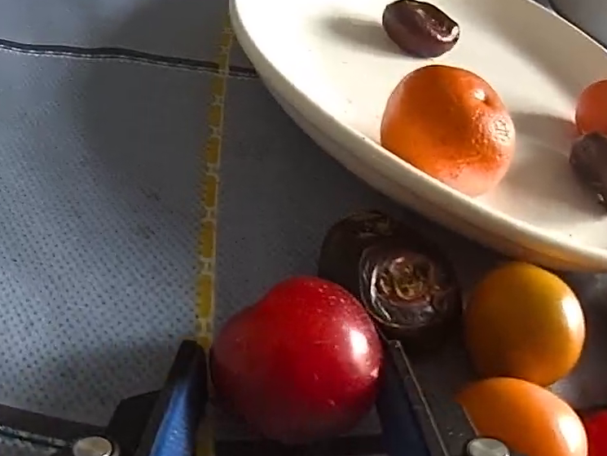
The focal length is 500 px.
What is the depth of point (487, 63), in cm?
26.7
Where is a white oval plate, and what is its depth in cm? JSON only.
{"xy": [295, 22], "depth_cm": 23.3}
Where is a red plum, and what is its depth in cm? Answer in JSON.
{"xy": [296, 355], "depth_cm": 9.8}
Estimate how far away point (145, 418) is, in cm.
8.9
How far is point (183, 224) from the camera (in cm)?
15.8
